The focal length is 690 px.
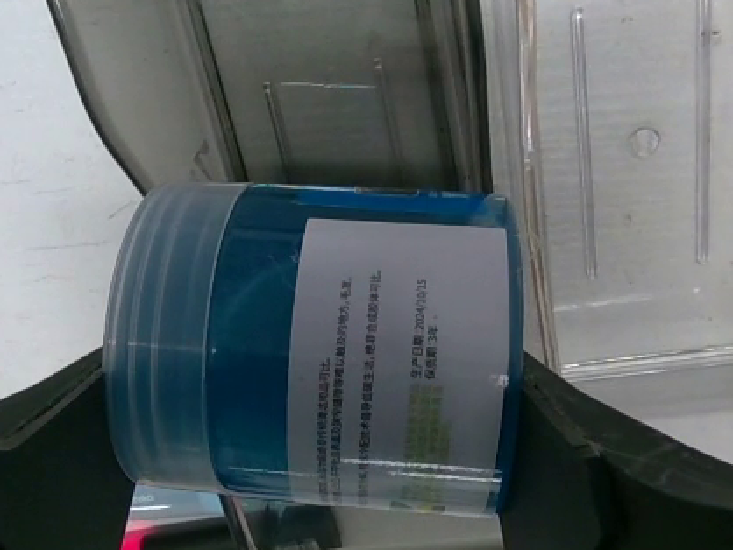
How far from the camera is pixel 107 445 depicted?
0.390ft

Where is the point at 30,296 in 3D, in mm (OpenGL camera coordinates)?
(-114, -7, -229)

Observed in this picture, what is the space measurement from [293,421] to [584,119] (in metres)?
0.13

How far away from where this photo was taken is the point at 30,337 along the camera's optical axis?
235 mm

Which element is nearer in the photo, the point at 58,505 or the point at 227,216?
the point at 58,505

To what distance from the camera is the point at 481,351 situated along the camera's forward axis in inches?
4.34

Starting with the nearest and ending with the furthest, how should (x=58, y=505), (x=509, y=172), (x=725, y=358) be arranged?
1. (x=58, y=505)
2. (x=509, y=172)
3. (x=725, y=358)

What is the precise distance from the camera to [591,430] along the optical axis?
0.09m

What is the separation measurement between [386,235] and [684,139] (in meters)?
0.12

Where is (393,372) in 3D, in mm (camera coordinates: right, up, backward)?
(4, -15, -110)

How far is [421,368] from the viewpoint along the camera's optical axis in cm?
11.0

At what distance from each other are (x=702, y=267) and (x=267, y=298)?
0.500 feet

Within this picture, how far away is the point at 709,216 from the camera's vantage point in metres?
0.20

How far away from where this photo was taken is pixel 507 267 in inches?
4.52

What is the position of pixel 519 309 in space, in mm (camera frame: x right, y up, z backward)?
(25, -6, -114)

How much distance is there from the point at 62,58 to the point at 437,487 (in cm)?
16.3

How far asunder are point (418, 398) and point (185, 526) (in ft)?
0.61

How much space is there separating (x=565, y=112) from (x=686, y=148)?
0.04 metres

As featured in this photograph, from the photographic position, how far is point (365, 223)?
0.391 feet

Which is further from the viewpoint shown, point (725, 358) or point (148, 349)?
point (725, 358)

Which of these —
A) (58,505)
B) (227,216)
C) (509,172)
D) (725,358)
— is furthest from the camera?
(725,358)

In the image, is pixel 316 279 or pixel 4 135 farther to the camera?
pixel 4 135

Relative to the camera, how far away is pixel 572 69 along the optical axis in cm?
18.9
